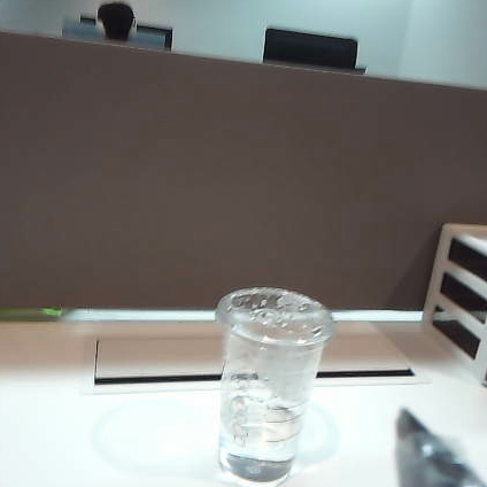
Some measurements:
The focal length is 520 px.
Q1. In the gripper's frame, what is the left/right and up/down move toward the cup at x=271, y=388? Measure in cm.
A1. right by 3.1 and down by 22.7

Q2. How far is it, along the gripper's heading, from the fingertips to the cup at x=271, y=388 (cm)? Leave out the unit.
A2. 22.5

